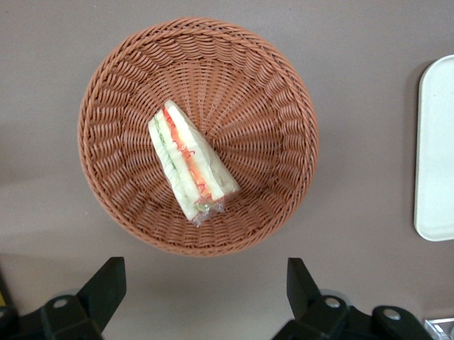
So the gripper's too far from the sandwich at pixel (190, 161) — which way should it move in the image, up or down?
up
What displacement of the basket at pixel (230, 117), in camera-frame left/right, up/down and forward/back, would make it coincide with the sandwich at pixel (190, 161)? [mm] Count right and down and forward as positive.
-44, 61, -65
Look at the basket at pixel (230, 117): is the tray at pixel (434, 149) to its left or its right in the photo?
right
